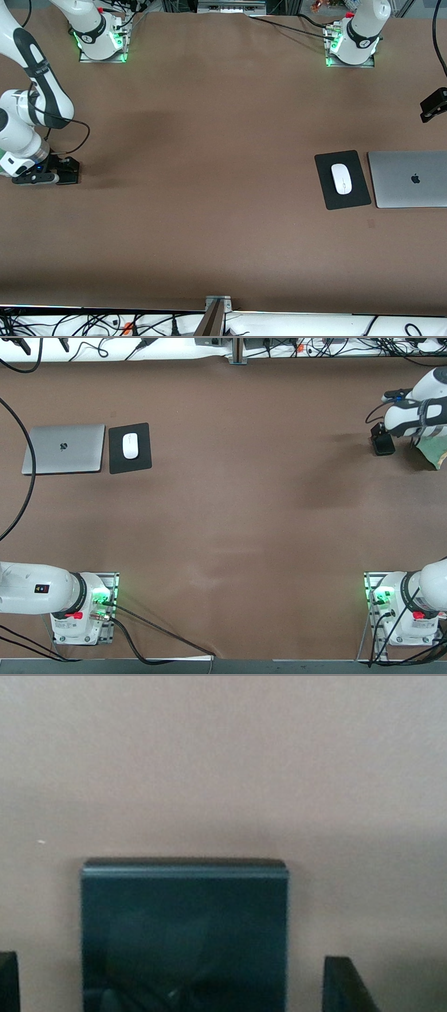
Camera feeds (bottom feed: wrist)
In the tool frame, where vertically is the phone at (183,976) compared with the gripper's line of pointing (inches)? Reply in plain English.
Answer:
In the end effector frame, the vertical misalignment between the approach axis and the phone at (183,976) is 0.5 inches down.
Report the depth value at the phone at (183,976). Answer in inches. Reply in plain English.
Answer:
The phone at (183,976) is at a depth of 7.3 inches.
